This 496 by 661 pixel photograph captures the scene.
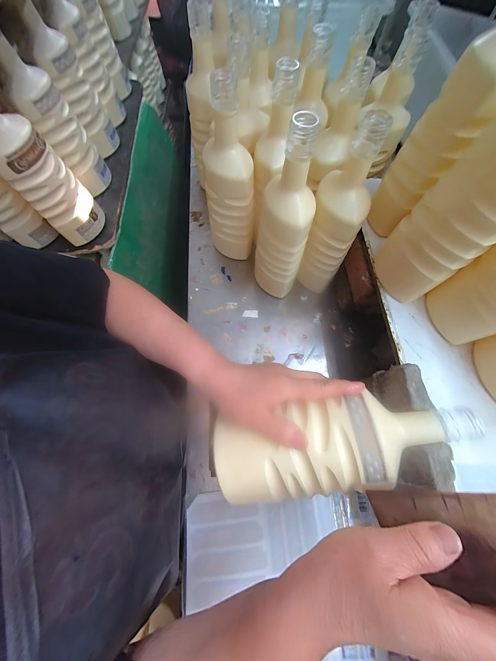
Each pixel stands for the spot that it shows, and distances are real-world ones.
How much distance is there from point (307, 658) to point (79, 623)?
154 millimetres

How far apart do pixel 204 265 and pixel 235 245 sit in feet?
0.262

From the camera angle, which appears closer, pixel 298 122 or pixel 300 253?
pixel 298 122

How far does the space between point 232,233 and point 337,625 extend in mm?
453

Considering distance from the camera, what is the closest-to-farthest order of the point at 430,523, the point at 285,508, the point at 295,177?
the point at 430,523
the point at 295,177
the point at 285,508

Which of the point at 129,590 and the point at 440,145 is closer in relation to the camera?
the point at 129,590

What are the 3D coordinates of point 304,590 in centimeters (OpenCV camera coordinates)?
(3.9, 18.2, 16.0)

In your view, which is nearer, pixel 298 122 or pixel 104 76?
pixel 298 122

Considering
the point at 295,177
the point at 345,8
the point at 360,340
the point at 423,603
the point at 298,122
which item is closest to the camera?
the point at 423,603

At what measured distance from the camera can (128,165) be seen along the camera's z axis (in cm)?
52.8

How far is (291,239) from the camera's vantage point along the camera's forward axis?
1.015 ft

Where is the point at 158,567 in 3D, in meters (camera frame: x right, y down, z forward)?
(-0.082, 0.218, 0.210)

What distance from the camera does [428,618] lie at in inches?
5.02

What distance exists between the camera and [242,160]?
0.313 meters

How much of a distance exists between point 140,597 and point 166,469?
0.091 m

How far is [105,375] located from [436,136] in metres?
0.432

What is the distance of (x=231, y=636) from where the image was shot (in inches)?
6.89

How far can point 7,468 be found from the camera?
0.147 m

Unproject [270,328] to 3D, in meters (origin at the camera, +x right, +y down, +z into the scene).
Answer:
(0.041, -0.003, 0.421)

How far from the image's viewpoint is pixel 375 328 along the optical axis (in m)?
0.416

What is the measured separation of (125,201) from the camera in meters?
0.511

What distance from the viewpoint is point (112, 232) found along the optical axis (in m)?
0.477

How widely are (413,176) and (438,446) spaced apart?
30.4cm
